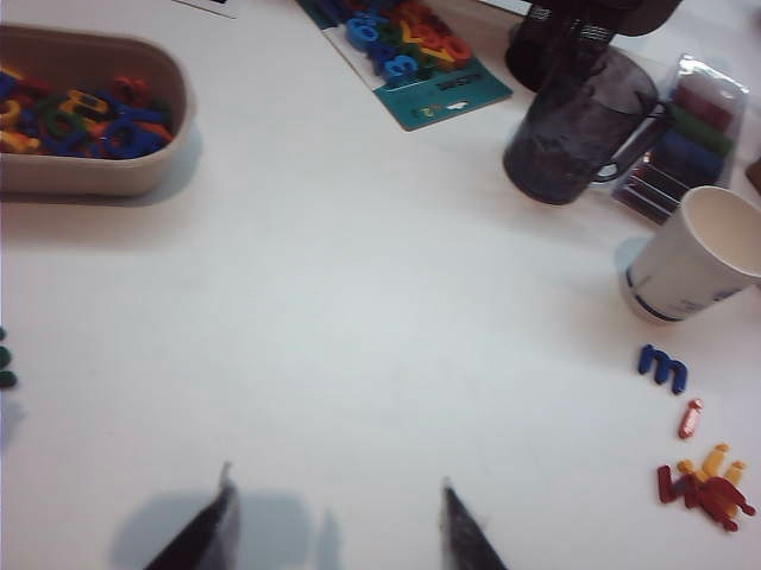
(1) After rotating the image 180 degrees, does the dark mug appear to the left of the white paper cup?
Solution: No.
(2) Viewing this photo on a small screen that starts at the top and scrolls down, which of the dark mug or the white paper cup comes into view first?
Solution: The dark mug.
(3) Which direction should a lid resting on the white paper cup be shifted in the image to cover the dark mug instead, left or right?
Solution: Left.
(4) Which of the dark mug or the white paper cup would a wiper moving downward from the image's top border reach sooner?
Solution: The dark mug.
